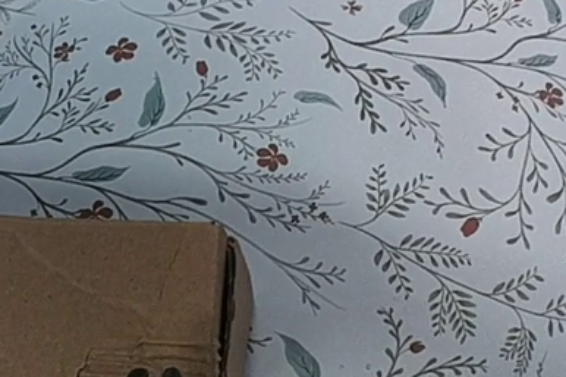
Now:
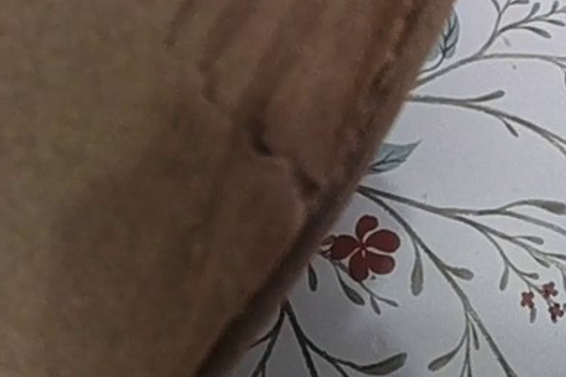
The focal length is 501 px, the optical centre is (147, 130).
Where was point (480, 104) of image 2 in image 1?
[165, 149]
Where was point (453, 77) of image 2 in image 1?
[154, 135]
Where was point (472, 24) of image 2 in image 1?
[172, 108]
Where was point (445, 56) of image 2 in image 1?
[152, 125]
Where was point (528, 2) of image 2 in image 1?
[210, 95]
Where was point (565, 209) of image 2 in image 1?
[204, 202]
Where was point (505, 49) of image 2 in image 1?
[187, 121]
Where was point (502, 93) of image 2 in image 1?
[179, 143]
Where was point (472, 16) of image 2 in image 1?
[173, 104]
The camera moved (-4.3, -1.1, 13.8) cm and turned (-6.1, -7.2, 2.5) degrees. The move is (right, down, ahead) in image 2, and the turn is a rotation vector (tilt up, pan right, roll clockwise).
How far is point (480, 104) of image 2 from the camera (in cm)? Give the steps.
Match in image 1: (165, 149)
Lens distortion: too large to triangulate
Depth by eye ≈ 10.6 cm
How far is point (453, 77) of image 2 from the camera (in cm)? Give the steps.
Match in image 1: (154, 135)
Lens distortion: too large to triangulate
Depth by eye ≈ 11.0 cm
